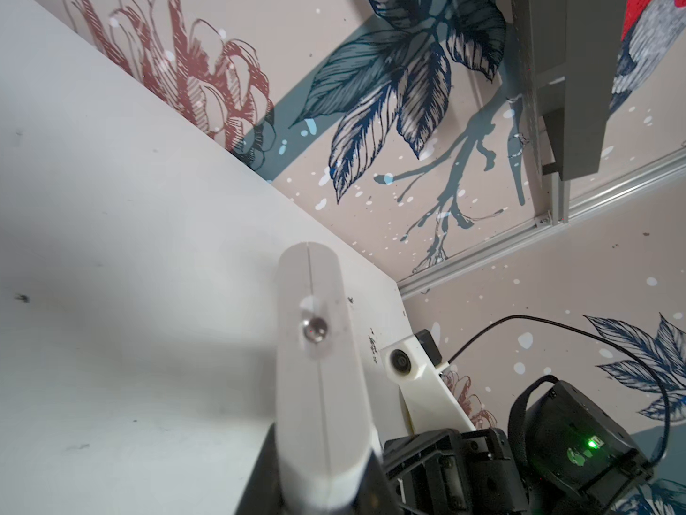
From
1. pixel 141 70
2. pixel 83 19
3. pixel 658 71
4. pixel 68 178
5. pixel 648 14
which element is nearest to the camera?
pixel 68 178

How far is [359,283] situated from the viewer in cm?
66.1

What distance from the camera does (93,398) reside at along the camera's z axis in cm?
18.1

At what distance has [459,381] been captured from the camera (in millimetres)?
816

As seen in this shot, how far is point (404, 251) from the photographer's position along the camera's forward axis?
827 mm

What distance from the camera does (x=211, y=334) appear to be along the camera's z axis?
27.8 centimetres

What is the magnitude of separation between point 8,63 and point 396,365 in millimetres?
379

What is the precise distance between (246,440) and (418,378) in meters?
0.15

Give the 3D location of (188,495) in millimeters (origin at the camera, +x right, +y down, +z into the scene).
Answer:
(-106, 152, 208)

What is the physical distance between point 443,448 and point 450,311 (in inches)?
26.93

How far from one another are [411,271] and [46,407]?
0.84m

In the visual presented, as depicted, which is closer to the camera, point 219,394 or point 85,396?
point 85,396

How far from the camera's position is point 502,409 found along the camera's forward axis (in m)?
0.75

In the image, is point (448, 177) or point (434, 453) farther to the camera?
point (448, 177)

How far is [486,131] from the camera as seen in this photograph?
56.8 cm

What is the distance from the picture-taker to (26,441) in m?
0.15

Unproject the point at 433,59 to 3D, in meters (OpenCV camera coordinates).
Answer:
(0.119, -0.249, 0.438)

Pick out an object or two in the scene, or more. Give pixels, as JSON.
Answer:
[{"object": "remote control", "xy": [316, 372]}]
